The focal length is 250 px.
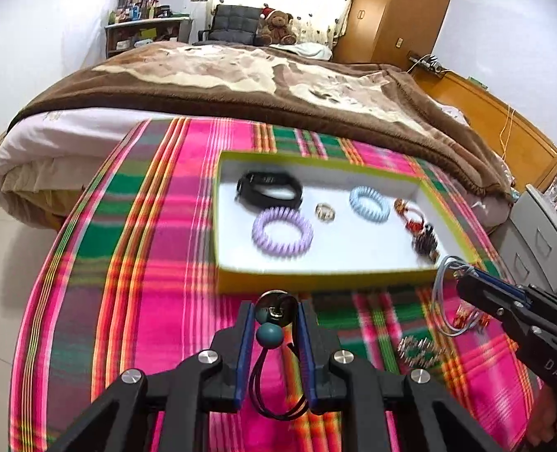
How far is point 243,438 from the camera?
0.11 metres

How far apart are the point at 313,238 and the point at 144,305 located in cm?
15.4

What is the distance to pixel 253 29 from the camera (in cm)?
180.0

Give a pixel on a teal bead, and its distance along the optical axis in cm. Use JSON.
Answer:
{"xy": [269, 335], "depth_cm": 10.4}

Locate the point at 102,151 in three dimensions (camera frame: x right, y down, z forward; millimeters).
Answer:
(-347, -155, 401)

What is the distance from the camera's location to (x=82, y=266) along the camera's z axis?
0.510 ft

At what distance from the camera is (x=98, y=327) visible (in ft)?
0.43

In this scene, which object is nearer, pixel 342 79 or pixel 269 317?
pixel 269 317

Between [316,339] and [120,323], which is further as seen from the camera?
[120,323]

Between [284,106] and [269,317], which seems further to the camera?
[284,106]

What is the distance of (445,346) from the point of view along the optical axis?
0.586 feet

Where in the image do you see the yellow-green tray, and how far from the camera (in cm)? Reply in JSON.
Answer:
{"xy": [319, 278], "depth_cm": 17.3}

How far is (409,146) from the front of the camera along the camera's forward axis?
1.818 feet

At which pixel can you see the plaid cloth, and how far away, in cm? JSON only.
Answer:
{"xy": [145, 289], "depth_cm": 16.1}

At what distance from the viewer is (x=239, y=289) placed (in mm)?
171

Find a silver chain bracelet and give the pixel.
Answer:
[418, 351]

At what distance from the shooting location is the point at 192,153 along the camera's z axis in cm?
29.3

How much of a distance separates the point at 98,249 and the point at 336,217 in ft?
0.75

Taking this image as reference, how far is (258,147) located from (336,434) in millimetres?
325

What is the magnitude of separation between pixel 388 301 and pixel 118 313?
0.710 ft

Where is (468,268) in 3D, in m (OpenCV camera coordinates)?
(0.131, 0.027, 0.138)
